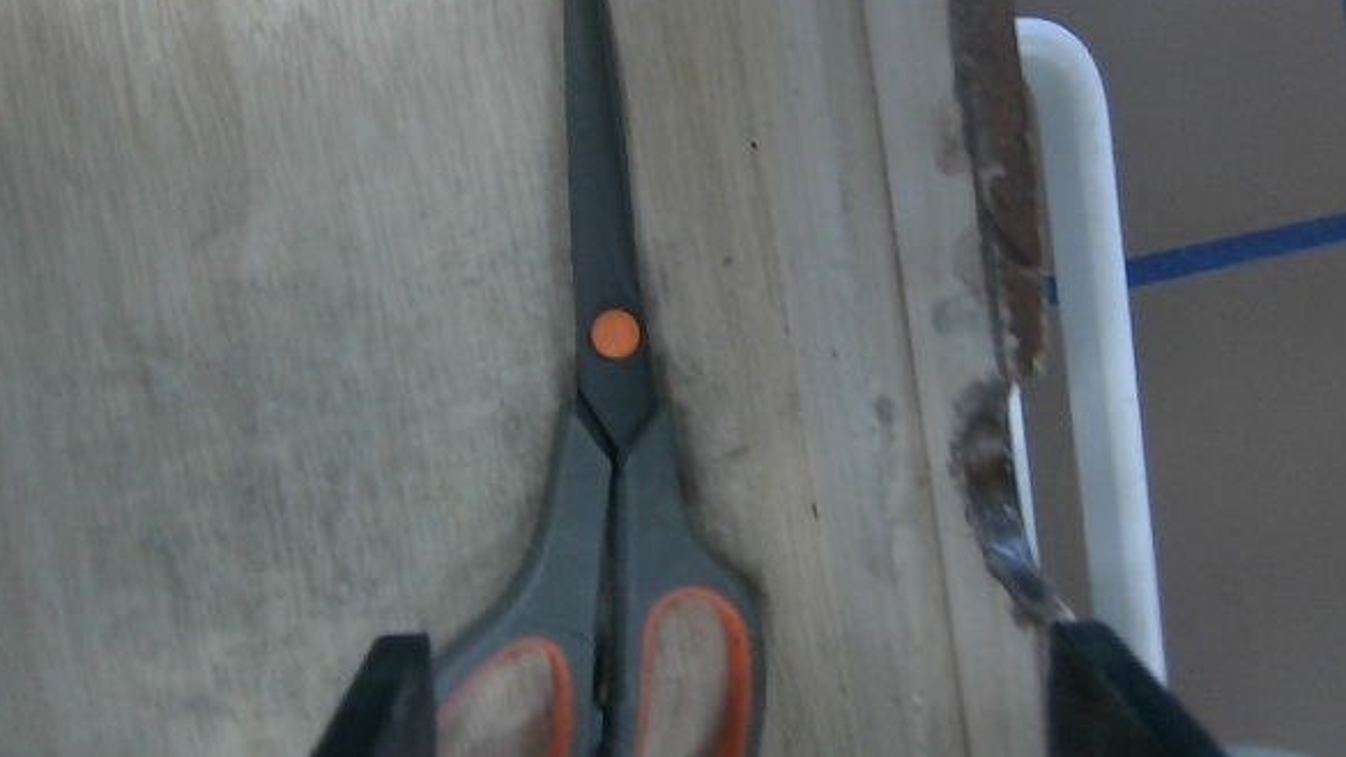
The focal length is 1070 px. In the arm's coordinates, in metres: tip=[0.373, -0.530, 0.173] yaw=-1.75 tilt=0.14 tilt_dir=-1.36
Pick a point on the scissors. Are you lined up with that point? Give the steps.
Scissors: pixel (567, 691)
Going straight down, the gripper lands at: (678, 533)
Error right in the image: about -0.024 m
Error up in the image: about -0.031 m
Image right, in the arm's axes = (cos(yaw), sin(yaw)) = (cos(-1.75), sin(-1.75)) = (-0.178, -0.984)
Image up, in the arm's axes = (-sin(yaw), cos(yaw)) = (0.984, -0.178)
Move = error right * image right + error up * image up = -0.024 * (-0.178, -0.984) + (-0.031) * (0.984, -0.178) = (-0.026, 0.029) m
Goal = tip + move = (0.373, -0.530) + (-0.026, 0.029) = (0.347, -0.501) m
Distance to move = sqrt((-0.026)^2 + 0.029^2) = 0.039 m
Lined up (within 0.02 m)? 0.039 >= 0.02, so no
